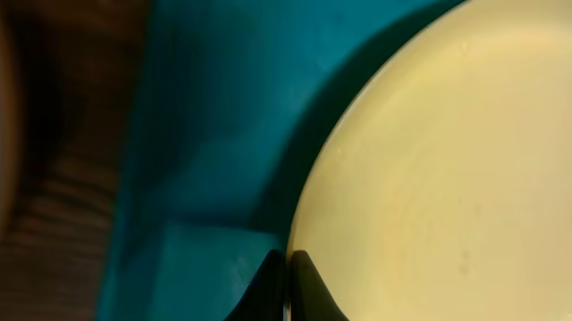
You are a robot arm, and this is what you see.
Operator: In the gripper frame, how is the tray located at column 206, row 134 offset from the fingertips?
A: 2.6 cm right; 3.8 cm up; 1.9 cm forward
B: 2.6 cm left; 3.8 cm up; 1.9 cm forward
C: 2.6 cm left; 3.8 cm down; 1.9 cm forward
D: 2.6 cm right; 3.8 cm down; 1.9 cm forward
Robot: B
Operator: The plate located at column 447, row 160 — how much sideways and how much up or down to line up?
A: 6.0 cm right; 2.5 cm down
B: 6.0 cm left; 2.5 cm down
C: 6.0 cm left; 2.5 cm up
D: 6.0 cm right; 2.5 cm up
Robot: D
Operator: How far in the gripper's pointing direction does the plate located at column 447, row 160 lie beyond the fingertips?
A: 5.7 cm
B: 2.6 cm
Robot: B
